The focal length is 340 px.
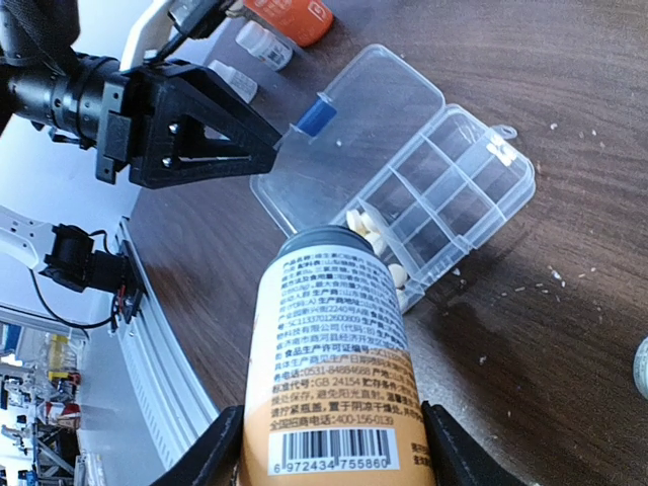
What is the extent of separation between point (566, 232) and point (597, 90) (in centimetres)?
8.0

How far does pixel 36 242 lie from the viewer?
1.161 feet

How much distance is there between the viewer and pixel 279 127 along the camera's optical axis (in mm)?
308

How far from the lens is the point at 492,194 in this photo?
0.156 meters

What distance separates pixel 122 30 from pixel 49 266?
474mm

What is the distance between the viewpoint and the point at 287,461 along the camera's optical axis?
6.3 centimetres

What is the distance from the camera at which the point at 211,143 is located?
0.735 ft

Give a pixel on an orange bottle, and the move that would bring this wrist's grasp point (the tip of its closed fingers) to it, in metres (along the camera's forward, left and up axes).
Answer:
(294, 13), offset (0.188, 0.035, 0.273)

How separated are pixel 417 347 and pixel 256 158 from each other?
0.458 feet

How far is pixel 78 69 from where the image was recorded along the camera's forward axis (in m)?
0.162

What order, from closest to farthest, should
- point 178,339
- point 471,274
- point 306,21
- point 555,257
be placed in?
point 555,257
point 471,274
point 306,21
point 178,339

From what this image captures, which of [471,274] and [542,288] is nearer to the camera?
[542,288]

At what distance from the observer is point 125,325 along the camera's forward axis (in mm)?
457

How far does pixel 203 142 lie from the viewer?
22.4 centimetres

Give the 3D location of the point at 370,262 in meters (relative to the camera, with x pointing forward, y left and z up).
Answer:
(0.114, -0.014, -0.007)

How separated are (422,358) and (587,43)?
197 mm

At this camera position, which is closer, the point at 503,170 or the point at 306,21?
the point at 503,170

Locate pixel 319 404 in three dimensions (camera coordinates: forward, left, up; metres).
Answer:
(0.072, 0.002, -0.037)
